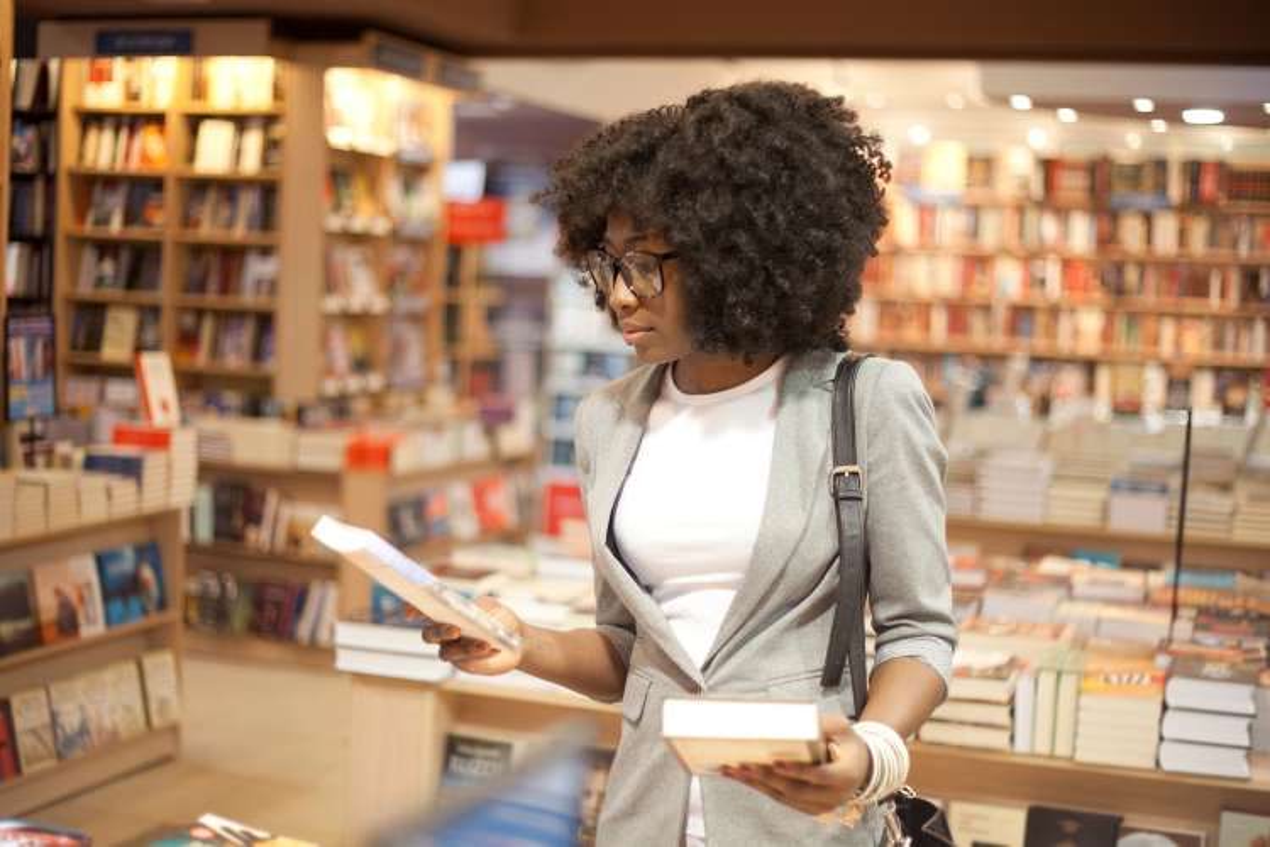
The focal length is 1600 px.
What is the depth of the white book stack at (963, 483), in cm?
608.2
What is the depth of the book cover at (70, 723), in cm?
529.7
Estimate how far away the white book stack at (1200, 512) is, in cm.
539.5
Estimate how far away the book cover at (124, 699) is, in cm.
557.4
